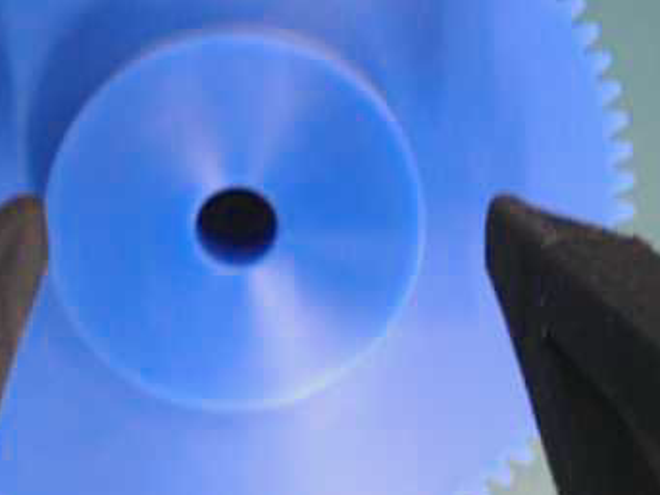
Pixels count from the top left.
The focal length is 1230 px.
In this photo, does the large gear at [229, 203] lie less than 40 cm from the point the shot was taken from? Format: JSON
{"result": true}
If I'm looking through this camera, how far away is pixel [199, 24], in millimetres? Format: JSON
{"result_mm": 184}
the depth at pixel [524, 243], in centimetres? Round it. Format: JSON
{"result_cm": 15}
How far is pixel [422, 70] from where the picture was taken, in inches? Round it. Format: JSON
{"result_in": 7}
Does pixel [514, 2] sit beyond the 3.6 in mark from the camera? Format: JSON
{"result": true}
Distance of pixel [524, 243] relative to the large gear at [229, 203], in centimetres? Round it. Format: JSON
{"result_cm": 6}
